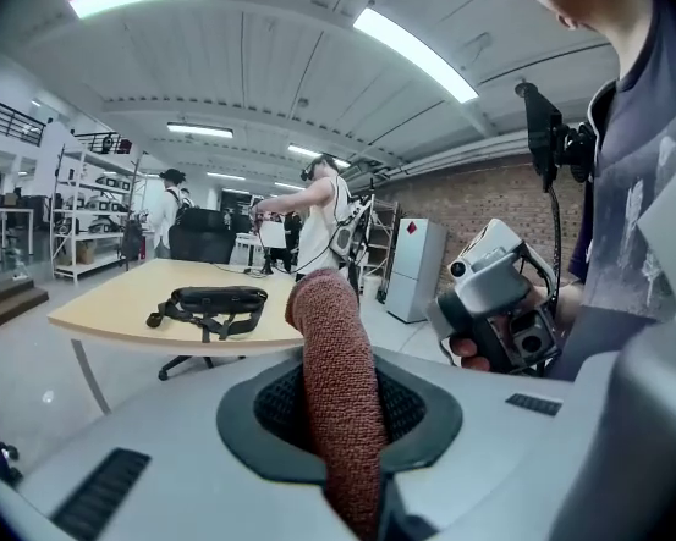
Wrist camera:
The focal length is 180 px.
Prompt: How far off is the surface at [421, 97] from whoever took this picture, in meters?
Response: Maybe 1.557 m.

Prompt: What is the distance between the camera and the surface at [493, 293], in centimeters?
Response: Roughly 10.6 cm from the viewpoint.

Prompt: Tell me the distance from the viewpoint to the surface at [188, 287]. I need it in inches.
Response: The camera is 23.0 in from the surface at [188, 287].

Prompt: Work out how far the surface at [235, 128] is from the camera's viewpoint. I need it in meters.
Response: 2.659 m from the camera.

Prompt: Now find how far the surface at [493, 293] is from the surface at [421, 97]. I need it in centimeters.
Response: approx 267.8 cm

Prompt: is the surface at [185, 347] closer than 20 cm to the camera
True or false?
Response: False.

